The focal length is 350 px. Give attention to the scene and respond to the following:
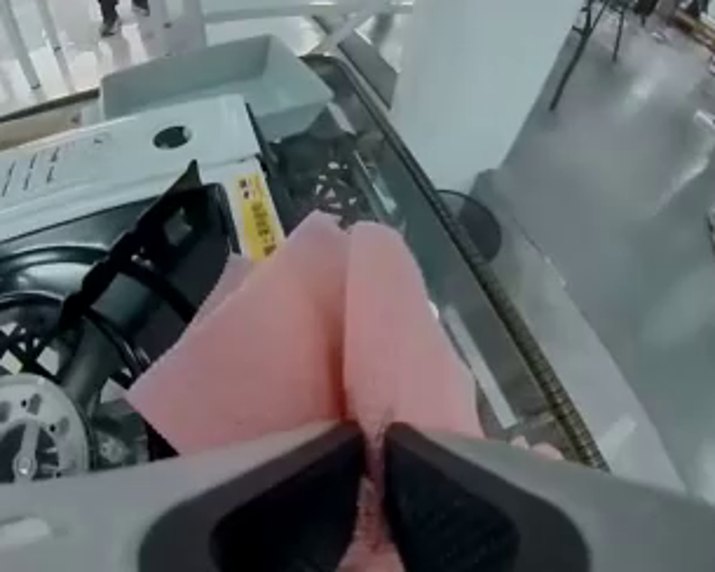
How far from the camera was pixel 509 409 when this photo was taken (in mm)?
221

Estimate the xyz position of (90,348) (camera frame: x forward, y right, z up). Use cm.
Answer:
(12.2, -10.5, -2.6)

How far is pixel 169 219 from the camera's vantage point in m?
0.146

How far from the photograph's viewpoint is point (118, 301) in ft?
0.421

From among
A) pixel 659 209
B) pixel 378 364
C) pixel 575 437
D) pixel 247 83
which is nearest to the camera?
pixel 378 364

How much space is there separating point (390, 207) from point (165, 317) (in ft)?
0.695

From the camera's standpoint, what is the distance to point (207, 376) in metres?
0.121

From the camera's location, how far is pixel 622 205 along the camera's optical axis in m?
1.053

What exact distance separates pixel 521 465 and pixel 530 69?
784mm

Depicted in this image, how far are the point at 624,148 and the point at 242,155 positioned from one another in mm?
1669

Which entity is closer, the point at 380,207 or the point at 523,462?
the point at 523,462

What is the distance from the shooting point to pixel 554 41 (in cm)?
54.3

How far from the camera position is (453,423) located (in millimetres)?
122

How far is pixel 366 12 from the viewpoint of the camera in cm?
63.0

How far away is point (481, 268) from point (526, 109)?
0.643 metres

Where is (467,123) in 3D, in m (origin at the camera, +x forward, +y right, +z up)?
(0.702, 0.241, 0.357)

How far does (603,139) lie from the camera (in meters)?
1.222

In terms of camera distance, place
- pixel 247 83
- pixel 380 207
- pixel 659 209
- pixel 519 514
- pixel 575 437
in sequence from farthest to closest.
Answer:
pixel 659 209
pixel 247 83
pixel 380 207
pixel 575 437
pixel 519 514

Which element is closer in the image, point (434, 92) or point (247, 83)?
point (247, 83)

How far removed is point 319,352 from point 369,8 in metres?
0.797

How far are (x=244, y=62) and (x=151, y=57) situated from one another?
71.76 inches

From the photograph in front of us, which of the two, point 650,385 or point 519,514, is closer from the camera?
point 519,514

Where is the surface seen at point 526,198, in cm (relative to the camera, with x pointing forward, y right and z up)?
(101.0, 52.8, 27.0)
